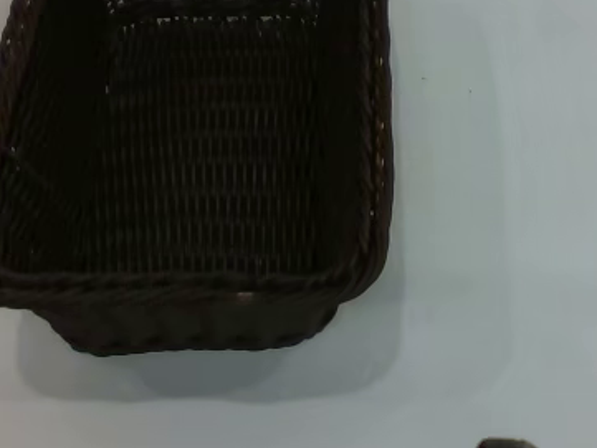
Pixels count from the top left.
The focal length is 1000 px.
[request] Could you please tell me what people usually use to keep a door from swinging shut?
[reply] A doorstop
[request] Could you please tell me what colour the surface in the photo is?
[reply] The surface is white.
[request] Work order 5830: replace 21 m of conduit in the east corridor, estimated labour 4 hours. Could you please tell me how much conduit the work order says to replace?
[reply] The work order says to replace 21 m of conduit.
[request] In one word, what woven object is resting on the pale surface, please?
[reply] Basket
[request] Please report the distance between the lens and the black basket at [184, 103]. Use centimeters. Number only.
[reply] 64.6
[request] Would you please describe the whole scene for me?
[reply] A dark brown woven basket with a braided rim sits on a plain white surface, seen from above. The basket looks empty, and it casts soft shadows around it. A small part of a dark object shows at the bottom edge of the photo, towards the right.
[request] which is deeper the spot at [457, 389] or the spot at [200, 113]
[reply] spot at [200, 113]
